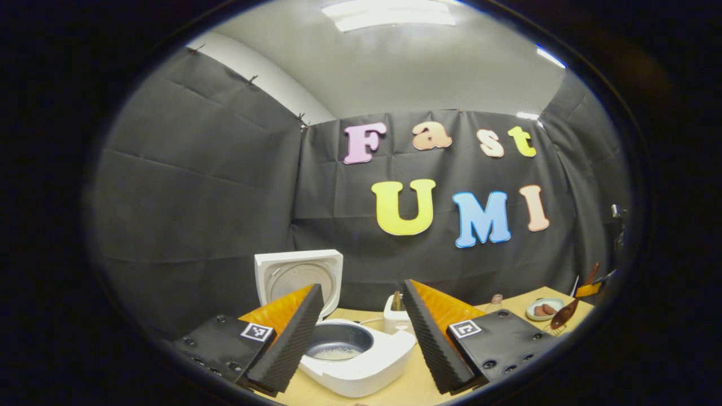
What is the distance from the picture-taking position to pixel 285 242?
105.1cm

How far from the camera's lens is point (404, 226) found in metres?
0.899

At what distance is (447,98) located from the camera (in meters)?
2.065

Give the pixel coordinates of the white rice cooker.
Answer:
[361,366]

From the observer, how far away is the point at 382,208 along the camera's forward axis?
963mm

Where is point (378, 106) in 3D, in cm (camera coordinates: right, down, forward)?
(30.1, -188.2, 260.5)

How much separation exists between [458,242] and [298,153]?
1290 millimetres

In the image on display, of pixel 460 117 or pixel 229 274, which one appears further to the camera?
pixel 460 117

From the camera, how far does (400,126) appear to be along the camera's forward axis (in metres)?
1.100

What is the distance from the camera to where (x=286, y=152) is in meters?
1.166

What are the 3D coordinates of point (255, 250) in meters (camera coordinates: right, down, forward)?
(-0.562, 0.275, 0.819)

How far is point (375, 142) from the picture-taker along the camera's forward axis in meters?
1.128

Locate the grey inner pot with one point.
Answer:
[339,344]

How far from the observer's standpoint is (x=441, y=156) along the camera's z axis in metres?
0.937

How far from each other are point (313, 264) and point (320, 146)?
1.073 m

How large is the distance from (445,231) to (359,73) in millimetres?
2556

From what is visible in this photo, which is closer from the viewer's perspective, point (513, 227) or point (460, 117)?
point (513, 227)

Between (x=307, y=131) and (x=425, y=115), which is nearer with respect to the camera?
(x=425, y=115)

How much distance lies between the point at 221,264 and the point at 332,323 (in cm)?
57.8
